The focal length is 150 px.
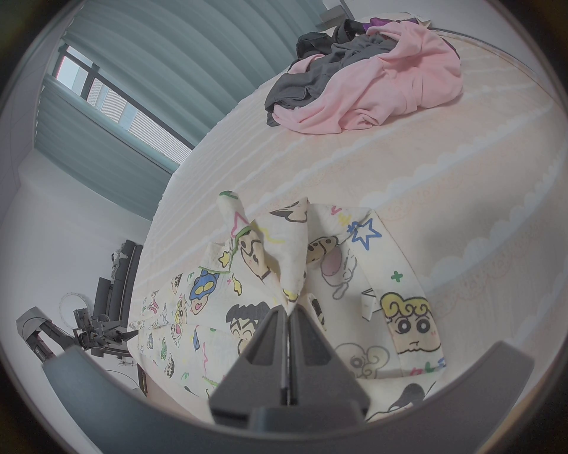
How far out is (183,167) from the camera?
37.24 inches

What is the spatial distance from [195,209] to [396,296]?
42.6 cm

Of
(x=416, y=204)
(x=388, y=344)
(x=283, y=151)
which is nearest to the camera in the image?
(x=388, y=344)

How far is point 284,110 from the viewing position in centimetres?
25.5

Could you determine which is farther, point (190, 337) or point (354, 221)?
point (190, 337)

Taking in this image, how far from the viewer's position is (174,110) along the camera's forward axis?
1.015 metres

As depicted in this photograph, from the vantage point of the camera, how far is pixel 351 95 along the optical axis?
0.141 metres

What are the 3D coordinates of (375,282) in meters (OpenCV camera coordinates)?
(0.066, 0.040, 0.096)

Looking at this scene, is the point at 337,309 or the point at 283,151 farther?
the point at 283,151

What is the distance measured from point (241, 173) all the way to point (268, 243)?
0.763 ft

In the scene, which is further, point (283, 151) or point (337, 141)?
point (283, 151)

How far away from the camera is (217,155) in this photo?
1.536ft

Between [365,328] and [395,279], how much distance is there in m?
0.040

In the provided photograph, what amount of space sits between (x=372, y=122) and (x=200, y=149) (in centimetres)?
99.6

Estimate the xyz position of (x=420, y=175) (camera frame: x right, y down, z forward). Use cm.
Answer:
(12.1, -4.5, 10.3)

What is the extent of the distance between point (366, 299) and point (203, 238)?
0.909 ft

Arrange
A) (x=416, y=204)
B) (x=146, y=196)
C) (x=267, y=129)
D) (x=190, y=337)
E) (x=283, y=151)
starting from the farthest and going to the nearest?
(x=146, y=196) → (x=267, y=129) → (x=283, y=151) → (x=190, y=337) → (x=416, y=204)

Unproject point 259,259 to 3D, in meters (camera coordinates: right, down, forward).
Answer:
(-0.015, 0.020, 0.093)

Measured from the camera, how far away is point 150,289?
38.7 centimetres

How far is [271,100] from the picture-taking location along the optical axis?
26.5 centimetres

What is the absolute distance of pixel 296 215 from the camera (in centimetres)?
10.0

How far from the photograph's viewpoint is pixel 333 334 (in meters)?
0.091

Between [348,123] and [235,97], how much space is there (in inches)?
56.15
